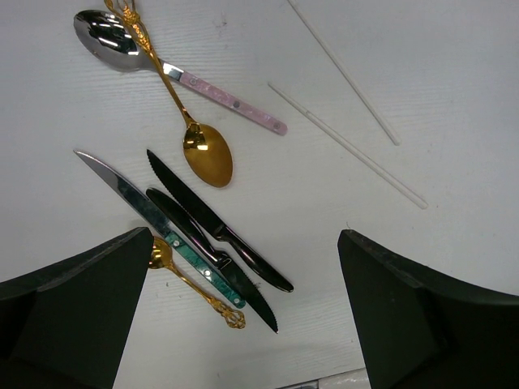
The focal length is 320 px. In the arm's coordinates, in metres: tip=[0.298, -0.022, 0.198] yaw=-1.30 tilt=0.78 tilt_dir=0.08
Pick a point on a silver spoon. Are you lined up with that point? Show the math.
Silver spoon: pixel (109, 40)
Spot straight below the gripper: (218, 193)
Error right in the image: about -0.094 m
Error up in the image: about 0.138 m
Image right, in the arm's axes = (cos(yaw), sin(yaw)) = (cos(-1.30), sin(-1.30)) = (0.267, -0.964)
Image up, in the arm's axes = (-sin(yaw), cos(yaw)) = (0.964, 0.267)
Move = error right * image right + error up * image up = -0.094 * (0.267, -0.964) + 0.138 * (0.964, 0.267) = (0.108, 0.127) m
New position = tip + move = (0.298, -0.022) + (0.108, 0.127) = (0.406, 0.105) m
Distance to move = sqrt(0.108^2 + 0.127^2) = 0.167 m
Lined up (within 0.02 m)? 0.167 >= 0.02, so no
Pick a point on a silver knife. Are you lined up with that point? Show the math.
Silver knife: pixel (126, 194)
Spot straight below the gripper: (218, 193)
Error right in the image: about -0.091 m
Error up in the image: about 0.000 m
Image right, in the arm's axes = (cos(yaw), sin(yaw)) = (cos(-1.30), sin(-1.30)) = (0.267, -0.964)
Image up, in the arm's axes = (-sin(yaw), cos(yaw)) = (0.964, 0.267)
Move = error right * image right + error up * image up = -0.091 * (0.267, -0.964) + 0.000 * (0.964, 0.267) = (-0.024, 0.088) m
New position = tip + move = (0.298, -0.022) + (-0.024, 0.088) = (0.274, 0.066) m
Distance to move = sqrt((-0.024)^2 + 0.088^2) = 0.091 m
Lined up (within 0.02 m)? 0.091 >= 0.02, so no
